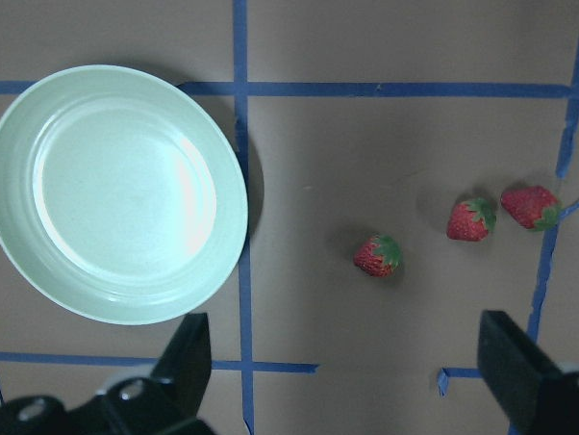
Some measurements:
Input: Compute the displacement from the fingertips to the plate located at <122, 198> in the end-effector frame.
Output: left: 6.3 inches; up: 0.4 inches; forward: 7.5 inches
Input: What is the depth gap between the gripper fingertips and the strawberry located at <378, 256>, along the approach direction only?
Output: ~6.6 inches
Input: For alignment with the strawberry located at <378, 256>, what lateral step should the arm take?
Output: right: 1.3 inches
